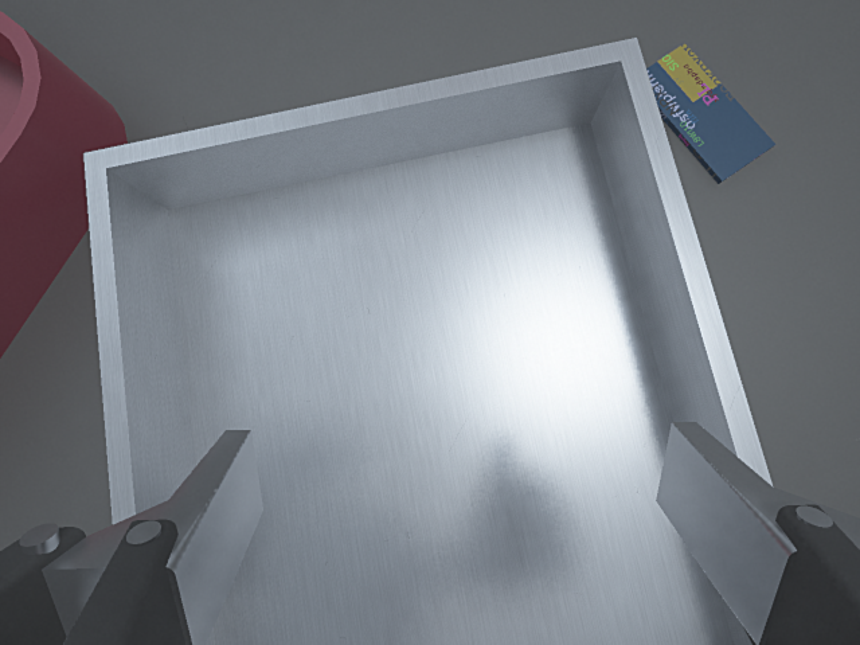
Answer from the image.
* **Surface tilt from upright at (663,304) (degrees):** 0
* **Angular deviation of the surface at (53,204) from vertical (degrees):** 0
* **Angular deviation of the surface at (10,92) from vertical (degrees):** 90
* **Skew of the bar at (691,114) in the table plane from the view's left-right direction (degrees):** 56
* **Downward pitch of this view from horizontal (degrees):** 80
